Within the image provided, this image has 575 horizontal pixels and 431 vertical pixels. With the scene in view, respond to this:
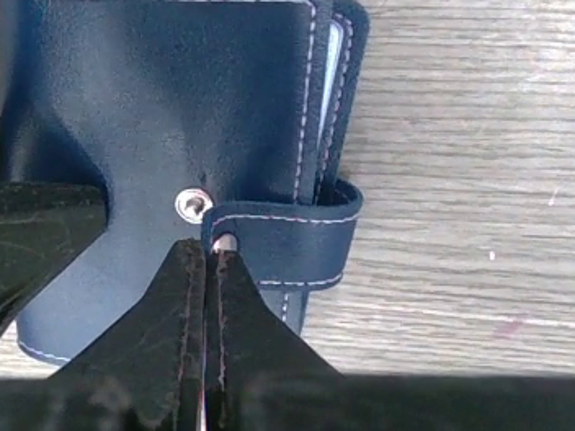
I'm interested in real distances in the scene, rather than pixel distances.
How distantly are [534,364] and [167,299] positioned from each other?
12.2cm

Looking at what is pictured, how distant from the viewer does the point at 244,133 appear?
14.6cm

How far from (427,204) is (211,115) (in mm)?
60

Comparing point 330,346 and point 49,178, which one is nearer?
point 49,178

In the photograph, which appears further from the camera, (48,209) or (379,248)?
(379,248)

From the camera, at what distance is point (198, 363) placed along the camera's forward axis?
8.7 cm

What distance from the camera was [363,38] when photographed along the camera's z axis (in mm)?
148

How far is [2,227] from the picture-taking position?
128 millimetres

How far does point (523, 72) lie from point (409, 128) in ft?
0.088

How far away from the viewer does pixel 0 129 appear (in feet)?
0.507

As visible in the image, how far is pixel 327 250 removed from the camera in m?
0.157

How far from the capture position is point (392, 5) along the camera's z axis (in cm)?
15.2

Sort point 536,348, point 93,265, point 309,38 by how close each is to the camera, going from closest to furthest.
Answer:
point 309,38
point 93,265
point 536,348

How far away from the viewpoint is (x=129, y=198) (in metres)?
0.157

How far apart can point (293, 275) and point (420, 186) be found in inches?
1.52

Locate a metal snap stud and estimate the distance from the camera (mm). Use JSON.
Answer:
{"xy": [190, 201], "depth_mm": 157}

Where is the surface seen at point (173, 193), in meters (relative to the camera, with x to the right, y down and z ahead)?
(-0.026, -0.005, 0.156)

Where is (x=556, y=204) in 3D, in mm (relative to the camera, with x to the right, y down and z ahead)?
(62, -3, 172)
